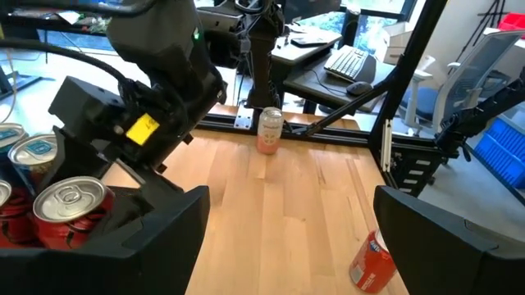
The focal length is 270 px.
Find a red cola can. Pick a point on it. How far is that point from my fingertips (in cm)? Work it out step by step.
Where the fingertips would meet: pixel (289, 196), depth ≈ 11.0 cm
Red cola can: pixel (71, 205), depth ≈ 23.4 cm
Forward = object depth - fingertip depth = 23.4 - 11.0 = 12.4 cm
Right of the fingertips ≈ -18.2 cm
Down from the fingertips ≈ 3.0 cm
Distance = √(forward² + right² + down²) = √(12.4² + (-18.2)² + 3.0²) = 22.2 cm
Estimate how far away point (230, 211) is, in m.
0.588
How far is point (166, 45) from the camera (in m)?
0.196
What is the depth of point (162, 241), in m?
0.070
